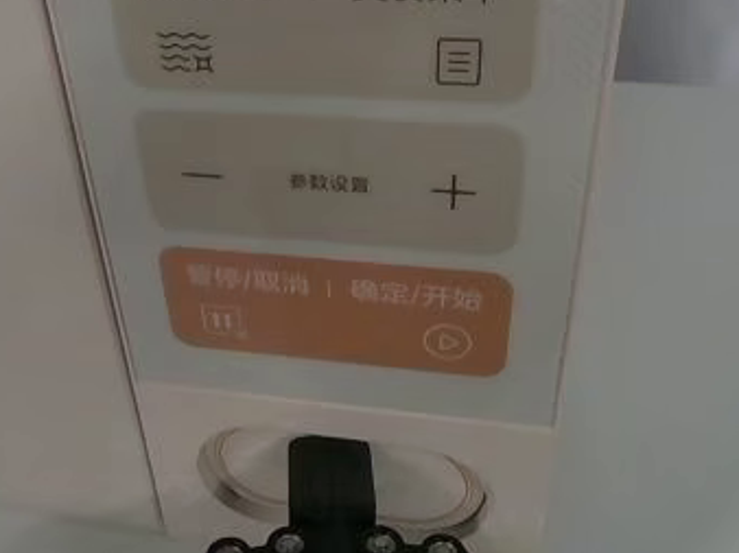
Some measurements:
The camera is 0.19 m above the table.
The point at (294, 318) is 0.09 m above the table.
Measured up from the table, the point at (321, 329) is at 0.08 m.
